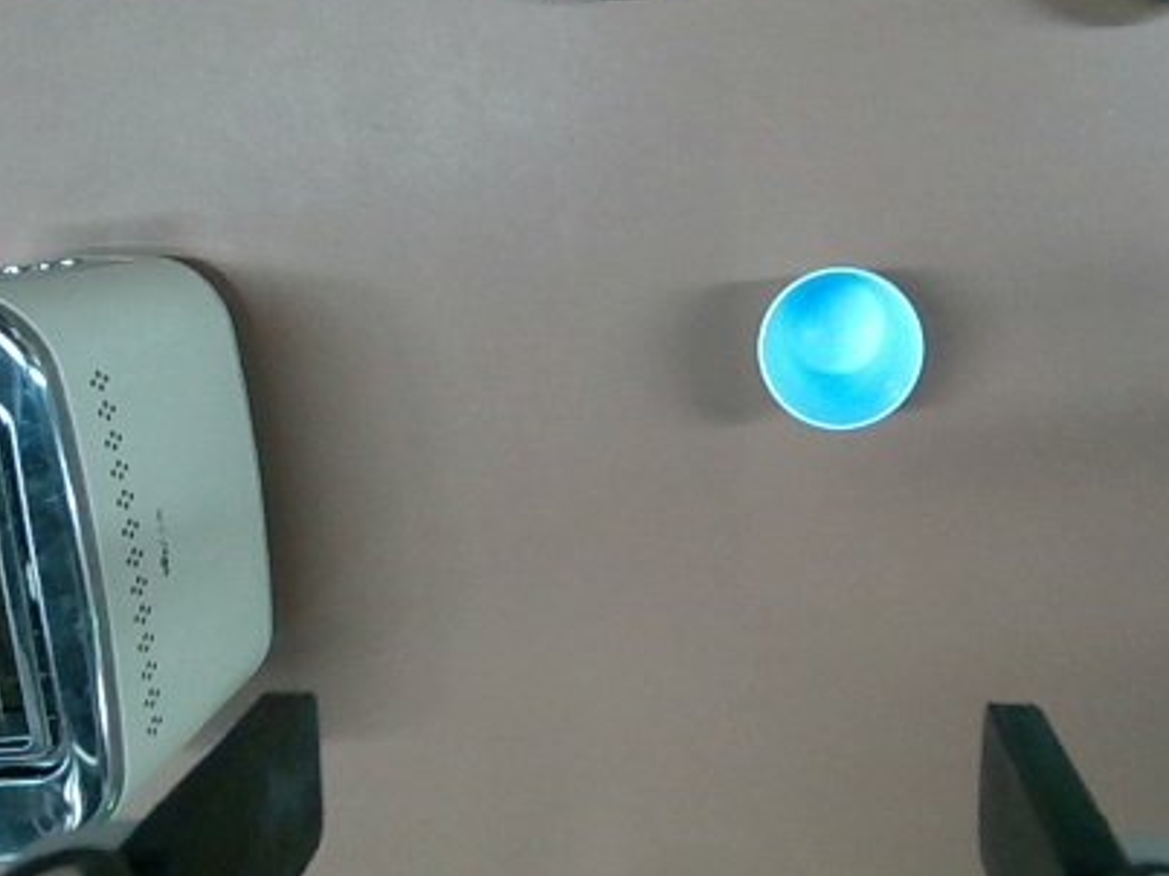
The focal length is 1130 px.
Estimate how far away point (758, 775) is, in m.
0.653
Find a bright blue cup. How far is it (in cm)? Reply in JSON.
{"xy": [839, 335], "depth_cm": 59.8}
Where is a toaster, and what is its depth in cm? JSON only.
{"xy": [39, 422], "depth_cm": 45.1}
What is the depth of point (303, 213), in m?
0.610
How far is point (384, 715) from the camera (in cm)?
65.4
